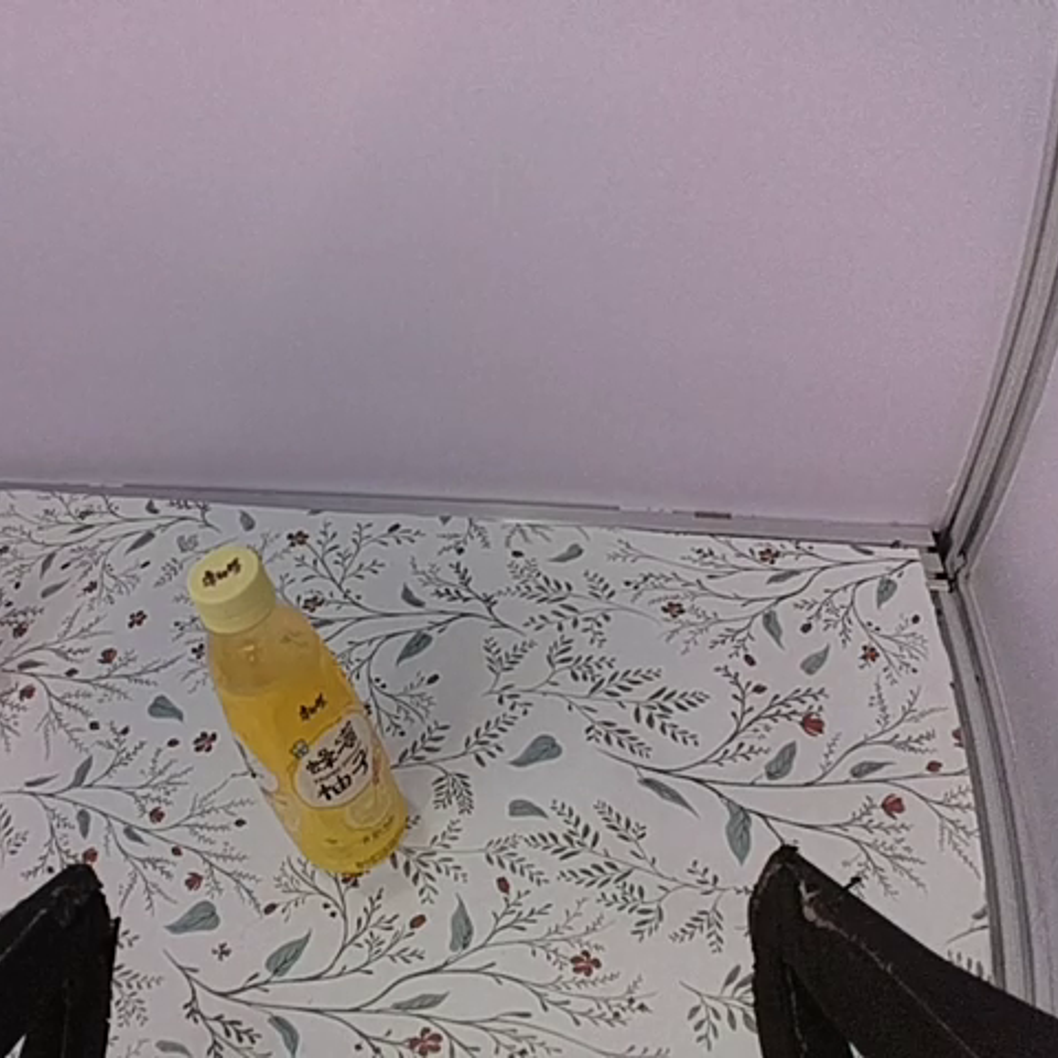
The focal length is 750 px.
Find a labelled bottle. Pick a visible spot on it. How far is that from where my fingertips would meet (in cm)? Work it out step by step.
Where the fingertips would meet: pixel (429, 910), depth ≈ 9.3 cm
Labelled bottle: pixel (311, 748), depth ≈ 30.7 cm
Forward = object depth - fingertip depth = 30.7 - 9.3 = 21.4 cm
Right of the fingertips ≈ -4.7 cm
Down from the fingertips ≈ 4.2 cm
Straight-line distance = √(forward² + right² + down²) = √(21.4² + (-4.7)² + 4.2²) = 22.3 cm
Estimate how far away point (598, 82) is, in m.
0.378
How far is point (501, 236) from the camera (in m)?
0.463
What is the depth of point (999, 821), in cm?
34.0
